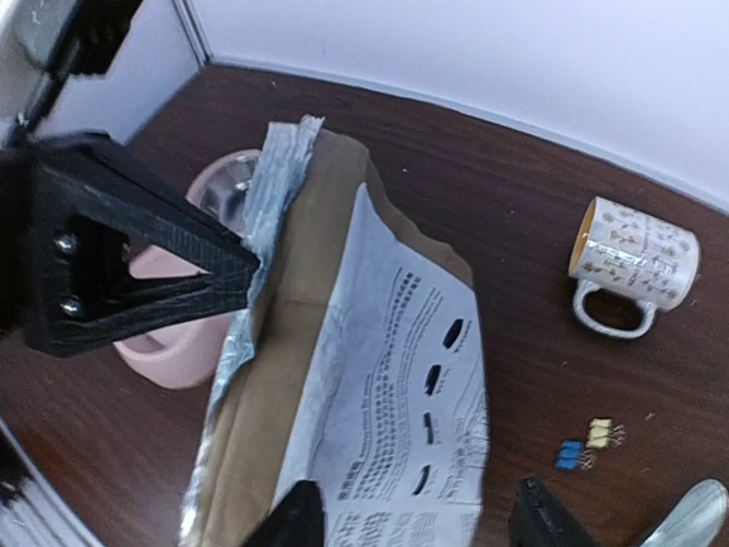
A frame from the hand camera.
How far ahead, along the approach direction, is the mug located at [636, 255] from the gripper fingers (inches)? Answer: The mug located at [636, 255]: 10.9 inches.
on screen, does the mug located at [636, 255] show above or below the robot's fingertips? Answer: The mug located at [636, 255] appears above the robot's fingertips in the photo.
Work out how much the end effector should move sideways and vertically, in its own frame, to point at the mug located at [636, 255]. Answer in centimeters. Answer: Move 20.9 centimeters to the right and 4.6 centimeters down.
